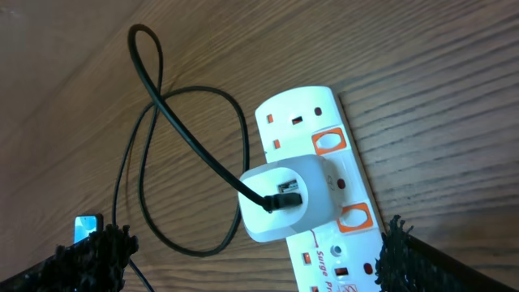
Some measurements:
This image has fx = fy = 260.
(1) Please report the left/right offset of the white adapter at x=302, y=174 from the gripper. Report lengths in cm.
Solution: Right by 2.7 cm
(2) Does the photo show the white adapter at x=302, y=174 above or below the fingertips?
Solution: Above
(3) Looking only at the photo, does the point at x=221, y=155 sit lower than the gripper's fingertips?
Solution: No
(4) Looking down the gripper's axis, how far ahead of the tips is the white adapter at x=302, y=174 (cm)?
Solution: 6.6 cm
